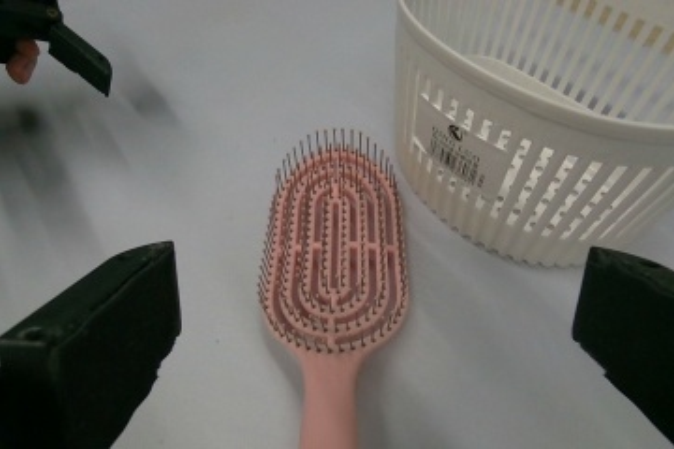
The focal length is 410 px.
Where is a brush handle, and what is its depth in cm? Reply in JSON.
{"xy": [336, 410], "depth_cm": 15.6}
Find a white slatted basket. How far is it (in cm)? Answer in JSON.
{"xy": [598, 83], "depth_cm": 21.6}
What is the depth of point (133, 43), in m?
0.35
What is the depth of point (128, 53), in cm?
34.5
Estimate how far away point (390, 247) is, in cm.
21.0
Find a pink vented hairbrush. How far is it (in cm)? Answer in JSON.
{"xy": [334, 290], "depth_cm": 19.2}
